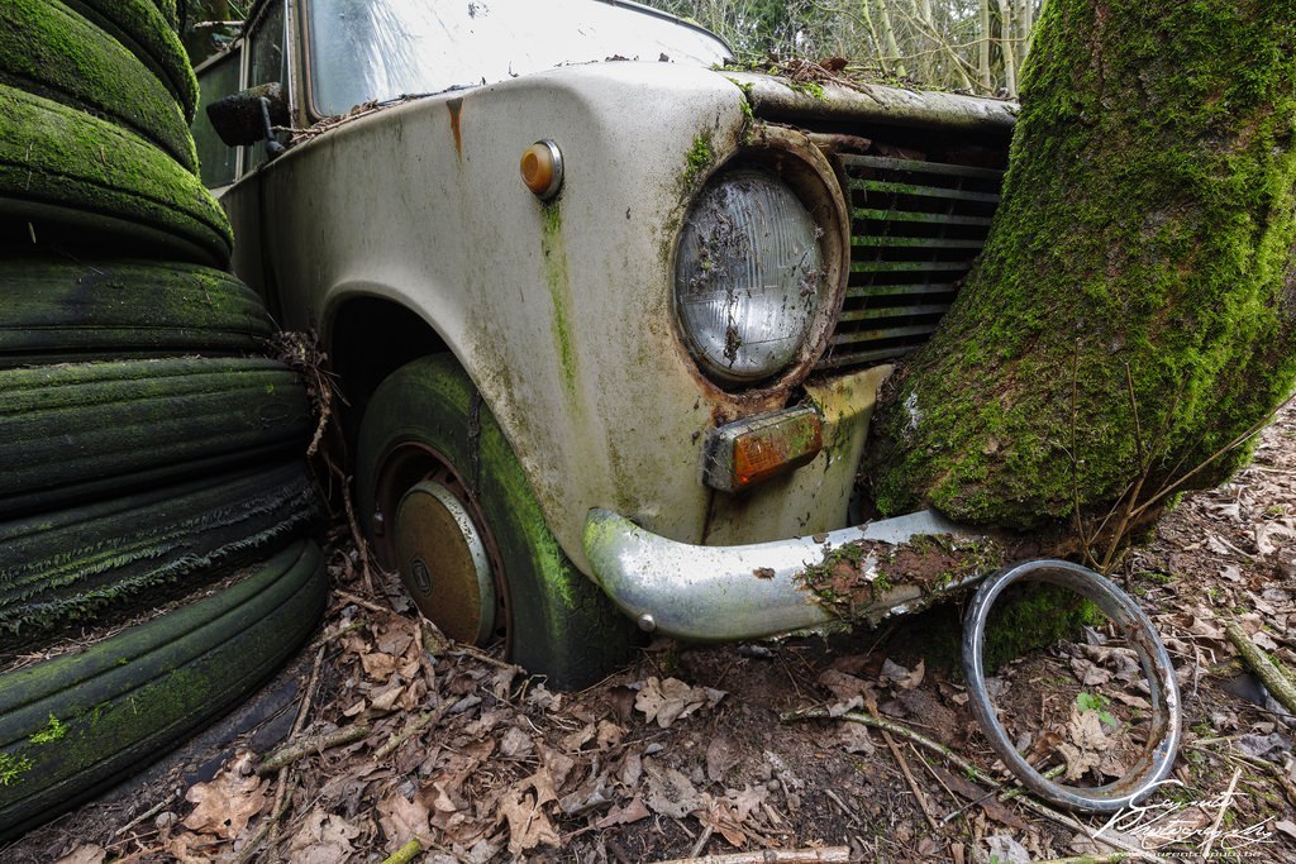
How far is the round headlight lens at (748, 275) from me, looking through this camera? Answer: 64.0 centimetres or so.
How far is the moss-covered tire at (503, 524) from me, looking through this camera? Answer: 77.5 centimetres or so.
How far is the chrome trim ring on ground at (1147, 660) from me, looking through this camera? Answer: 69.8 centimetres or so.
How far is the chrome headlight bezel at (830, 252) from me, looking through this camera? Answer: 67.6 centimetres or so.
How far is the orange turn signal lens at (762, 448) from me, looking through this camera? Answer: 65.0 centimetres or so.
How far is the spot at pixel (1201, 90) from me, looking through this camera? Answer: 61.4 centimetres or so.
